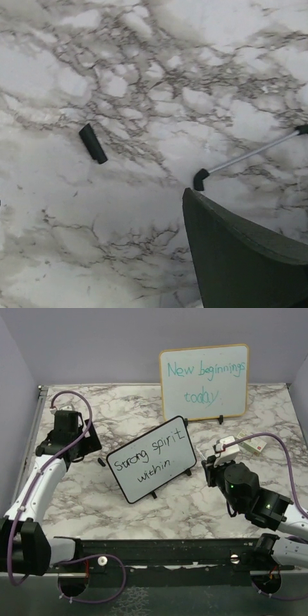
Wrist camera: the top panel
For the small black cylinder at (x=91, y=143) and pixel (x=275, y=219), which is farther from the camera?
=> Pixel (x=275, y=219).
What's the distance to pixel (x=259, y=113) from the camera position, in m?
=> 0.366m.
farther from camera: pixel (x=27, y=116) or pixel (x=184, y=86)?
=> Pixel (x=184, y=86).
Give the depth of pixel (x=302, y=39) relative to the camera. I need it in m.
=> 0.379m.
